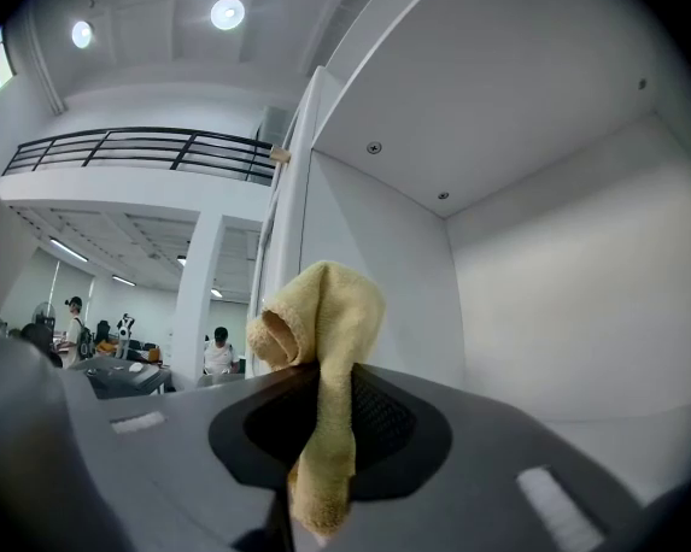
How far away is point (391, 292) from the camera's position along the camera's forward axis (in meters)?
0.170

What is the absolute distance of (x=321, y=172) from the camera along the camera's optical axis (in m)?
0.163

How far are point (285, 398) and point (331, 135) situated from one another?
20.5cm

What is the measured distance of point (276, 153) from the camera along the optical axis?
0.568 feet

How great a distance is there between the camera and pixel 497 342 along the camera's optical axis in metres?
0.189

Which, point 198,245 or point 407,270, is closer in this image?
point 407,270

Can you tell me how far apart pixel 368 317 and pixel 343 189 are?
12.8 cm

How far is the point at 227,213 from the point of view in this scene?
55.47 inches

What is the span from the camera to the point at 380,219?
0.620ft

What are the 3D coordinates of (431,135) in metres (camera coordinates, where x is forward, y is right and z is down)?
(0.144, 0.084, -0.136)

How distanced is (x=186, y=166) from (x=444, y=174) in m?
2.570

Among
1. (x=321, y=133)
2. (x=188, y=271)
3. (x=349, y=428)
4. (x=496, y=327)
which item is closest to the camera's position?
(x=349, y=428)

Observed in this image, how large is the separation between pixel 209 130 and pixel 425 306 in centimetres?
311.3

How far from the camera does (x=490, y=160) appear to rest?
15.8 cm

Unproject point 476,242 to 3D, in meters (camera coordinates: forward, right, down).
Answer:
(0.234, 0.192, -0.049)

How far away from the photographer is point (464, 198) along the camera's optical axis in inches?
8.88

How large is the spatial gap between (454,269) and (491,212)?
0.327 feet

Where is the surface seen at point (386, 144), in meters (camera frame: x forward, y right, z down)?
(0.158, 0.042, -0.132)

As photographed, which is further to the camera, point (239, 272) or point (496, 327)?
point (239, 272)

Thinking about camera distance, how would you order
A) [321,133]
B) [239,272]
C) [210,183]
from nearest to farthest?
[321,133] < [210,183] < [239,272]

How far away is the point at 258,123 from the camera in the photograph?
214.9cm

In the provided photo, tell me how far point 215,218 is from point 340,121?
169.6 centimetres

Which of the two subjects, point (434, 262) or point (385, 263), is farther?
point (434, 262)
